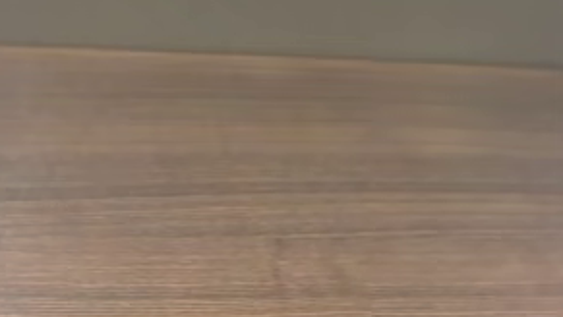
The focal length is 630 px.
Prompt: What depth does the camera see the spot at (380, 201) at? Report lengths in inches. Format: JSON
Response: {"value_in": 17.0}

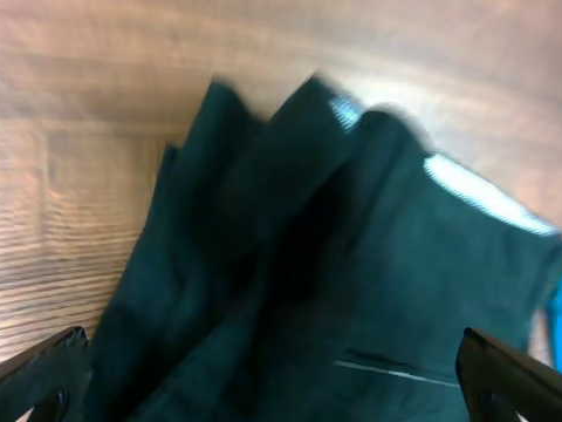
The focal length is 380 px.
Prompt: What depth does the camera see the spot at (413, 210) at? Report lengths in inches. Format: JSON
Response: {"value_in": 8.7}

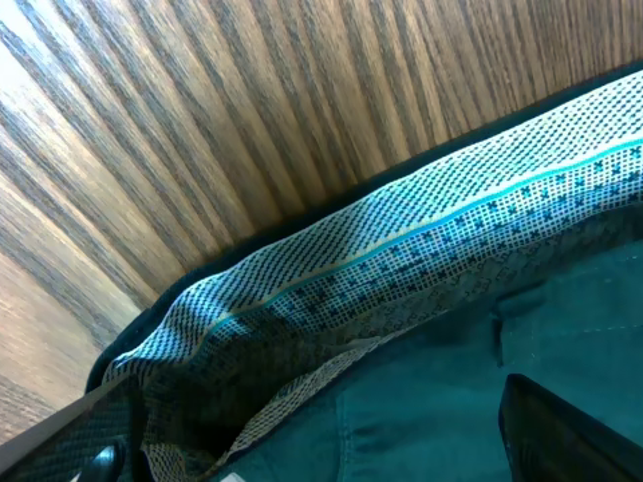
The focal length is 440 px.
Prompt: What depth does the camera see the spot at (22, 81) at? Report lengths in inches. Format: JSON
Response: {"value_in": 3.4}

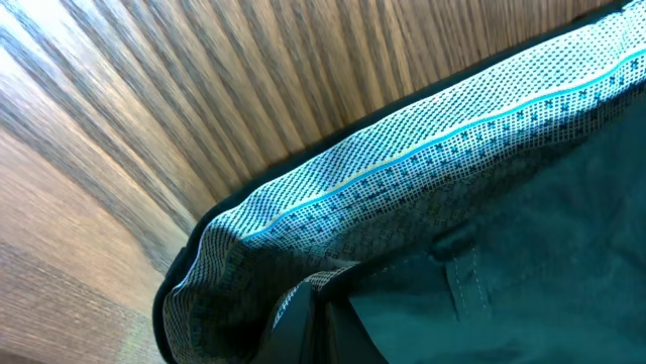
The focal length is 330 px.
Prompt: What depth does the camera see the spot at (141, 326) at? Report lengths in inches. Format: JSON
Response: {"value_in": 6.3}

